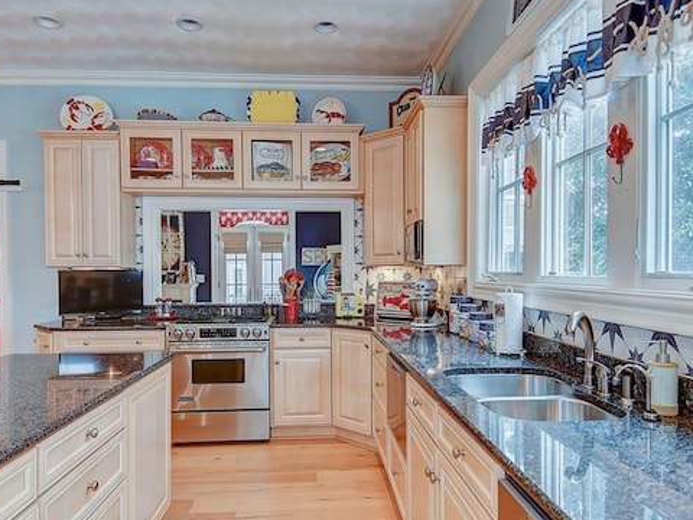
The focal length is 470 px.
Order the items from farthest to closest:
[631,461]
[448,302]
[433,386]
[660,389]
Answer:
[448,302]
[433,386]
[660,389]
[631,461]

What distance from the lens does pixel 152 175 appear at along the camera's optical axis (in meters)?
3.85

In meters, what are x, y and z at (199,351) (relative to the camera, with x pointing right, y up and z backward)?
(-1.10, -0.69, -3.51)

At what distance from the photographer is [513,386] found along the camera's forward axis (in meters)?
1.88

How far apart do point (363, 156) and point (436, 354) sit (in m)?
2.15

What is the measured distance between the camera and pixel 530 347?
2.18 meters

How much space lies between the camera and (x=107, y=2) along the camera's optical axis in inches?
119

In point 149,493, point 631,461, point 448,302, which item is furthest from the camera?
point 448,302

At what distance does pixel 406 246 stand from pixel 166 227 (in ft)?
7.04

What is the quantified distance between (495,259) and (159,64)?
3.12 m

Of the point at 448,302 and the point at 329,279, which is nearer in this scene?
the point at 448,302

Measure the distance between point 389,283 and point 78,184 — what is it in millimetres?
2643

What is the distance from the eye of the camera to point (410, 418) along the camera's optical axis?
81.4 inches

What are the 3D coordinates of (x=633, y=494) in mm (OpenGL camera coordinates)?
(519, -425, -830)

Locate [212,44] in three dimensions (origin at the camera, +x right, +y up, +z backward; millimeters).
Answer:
(-1000, 1618, -3564)

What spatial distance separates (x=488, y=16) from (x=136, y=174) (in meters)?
2.85

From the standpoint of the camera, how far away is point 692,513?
763 mm

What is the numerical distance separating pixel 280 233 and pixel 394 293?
1.20 meters

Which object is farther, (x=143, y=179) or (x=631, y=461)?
(x=143, y=179)

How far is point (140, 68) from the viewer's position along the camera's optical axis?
400cm

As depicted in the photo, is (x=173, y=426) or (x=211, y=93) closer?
(x=173, y=426)

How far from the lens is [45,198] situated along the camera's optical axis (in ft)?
12.7

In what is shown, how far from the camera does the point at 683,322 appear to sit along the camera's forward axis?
49.6 inches
